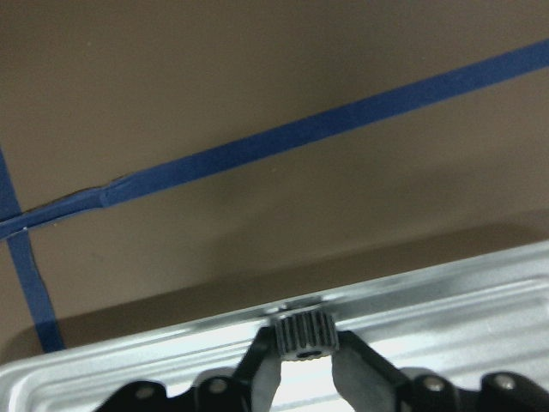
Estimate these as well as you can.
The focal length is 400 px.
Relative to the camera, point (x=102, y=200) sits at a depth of 17.0 cm.
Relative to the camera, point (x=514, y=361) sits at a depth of 15.5 cm.
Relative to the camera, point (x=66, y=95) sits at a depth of 17.1 cm.
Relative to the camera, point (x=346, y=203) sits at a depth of 16.4 cm.
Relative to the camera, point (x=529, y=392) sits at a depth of 9.6 cm.
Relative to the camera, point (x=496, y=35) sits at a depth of 15.7 cm.
